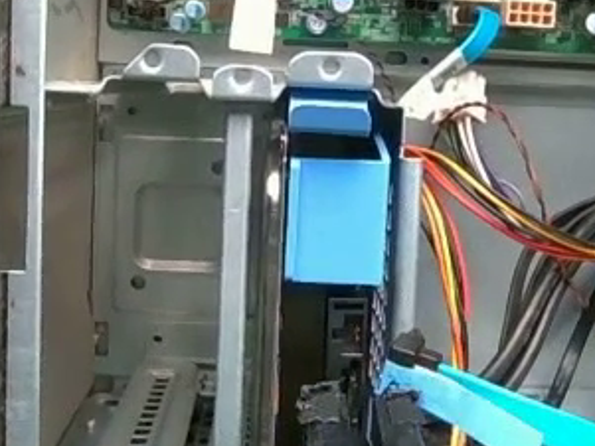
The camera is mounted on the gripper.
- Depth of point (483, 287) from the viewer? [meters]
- Around 0.326 m
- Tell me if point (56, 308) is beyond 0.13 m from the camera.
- Yes
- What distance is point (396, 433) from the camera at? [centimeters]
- Around 14.4 cm
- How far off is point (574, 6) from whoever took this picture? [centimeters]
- Around 29.2 cm
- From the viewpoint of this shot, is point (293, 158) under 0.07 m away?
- No
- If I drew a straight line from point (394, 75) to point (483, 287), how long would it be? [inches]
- Around 3.7 in
